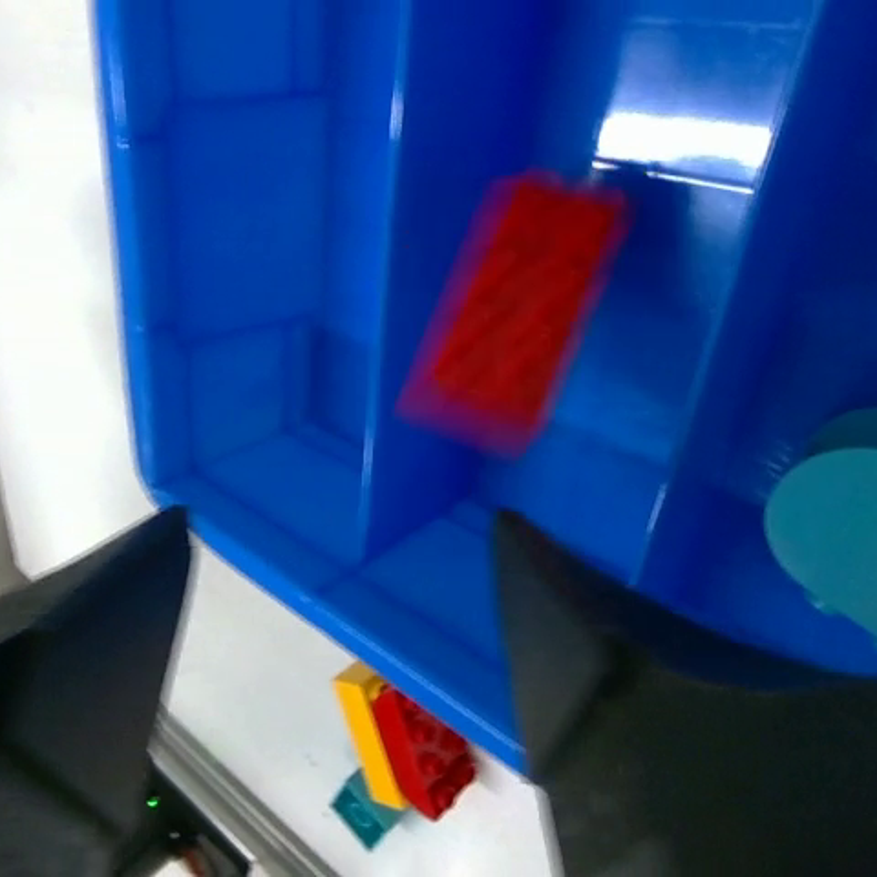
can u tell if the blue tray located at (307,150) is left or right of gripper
Going by the photo, left.
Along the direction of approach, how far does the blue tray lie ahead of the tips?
15.6 cm ahead.
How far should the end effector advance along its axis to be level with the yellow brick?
3.5 cm in the pointing direction.
